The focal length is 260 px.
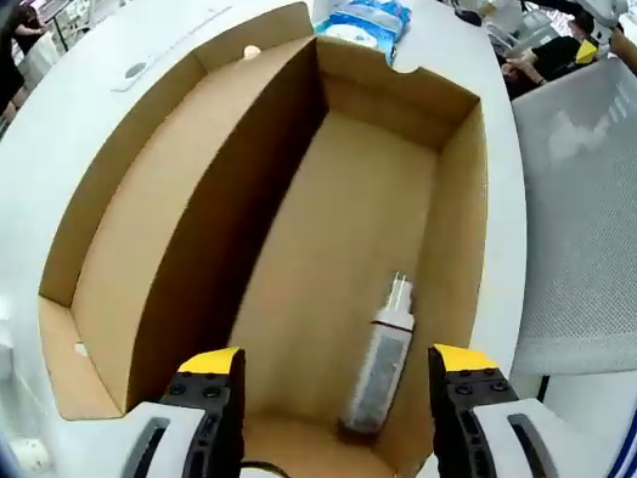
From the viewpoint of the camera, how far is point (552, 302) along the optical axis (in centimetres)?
18.3

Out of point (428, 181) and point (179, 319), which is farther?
point (428, 181)

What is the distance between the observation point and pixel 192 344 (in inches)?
5.83

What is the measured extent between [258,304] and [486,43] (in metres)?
0.74

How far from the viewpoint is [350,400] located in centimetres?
15.2

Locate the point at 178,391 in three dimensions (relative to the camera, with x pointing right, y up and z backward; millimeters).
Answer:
(-50, -52, -68)

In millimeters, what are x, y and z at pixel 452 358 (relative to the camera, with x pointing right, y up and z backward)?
(55, -50, -89)

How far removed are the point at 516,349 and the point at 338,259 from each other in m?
0.22

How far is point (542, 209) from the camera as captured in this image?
9.51 inches

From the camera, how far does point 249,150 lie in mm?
154

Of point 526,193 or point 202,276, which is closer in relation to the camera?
point 202,276

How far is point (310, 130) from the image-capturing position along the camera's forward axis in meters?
0.24

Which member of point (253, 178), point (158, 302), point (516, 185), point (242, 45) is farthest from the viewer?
point (516, 185)

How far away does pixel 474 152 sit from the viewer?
0.16 metres

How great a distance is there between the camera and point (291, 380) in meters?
0.17

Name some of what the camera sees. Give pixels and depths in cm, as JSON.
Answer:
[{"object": "shoe box", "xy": [305, 263], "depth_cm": 20.0}]

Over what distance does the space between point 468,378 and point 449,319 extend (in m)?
0.06

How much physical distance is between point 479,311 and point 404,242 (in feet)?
0.34
